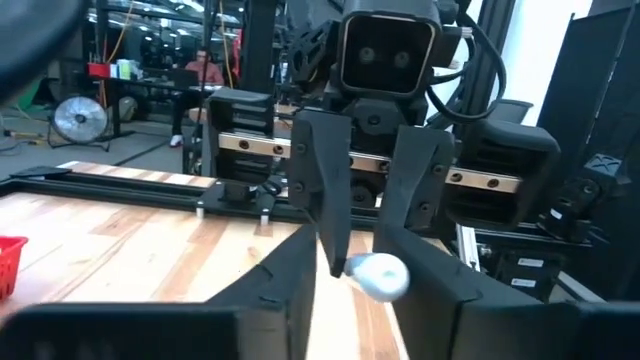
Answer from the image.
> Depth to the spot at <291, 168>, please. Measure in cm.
I'd say 17.5 centimetres.
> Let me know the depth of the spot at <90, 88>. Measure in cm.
Roughly 369.3 centimetres.
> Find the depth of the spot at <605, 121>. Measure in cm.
194.8 centimetres or so.
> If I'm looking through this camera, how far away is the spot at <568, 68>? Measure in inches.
Roughly 89.8 inches.
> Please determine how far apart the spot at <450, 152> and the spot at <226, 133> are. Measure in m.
I'd say 0.123 metres.
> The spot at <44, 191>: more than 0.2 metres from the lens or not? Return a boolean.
true
